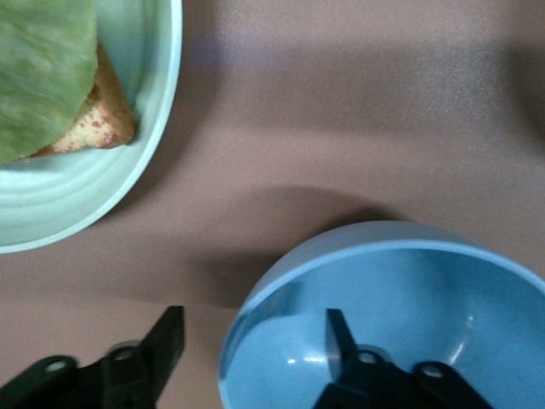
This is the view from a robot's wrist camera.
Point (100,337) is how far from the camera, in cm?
Depth: 20 cm.
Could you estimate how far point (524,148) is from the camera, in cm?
Around 15 cm.
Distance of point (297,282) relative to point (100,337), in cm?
Straight line: 13 cm.
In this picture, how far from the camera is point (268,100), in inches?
Its depth is about 6 in.
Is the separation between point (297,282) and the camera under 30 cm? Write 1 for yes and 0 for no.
1
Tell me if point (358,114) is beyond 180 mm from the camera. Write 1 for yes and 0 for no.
0
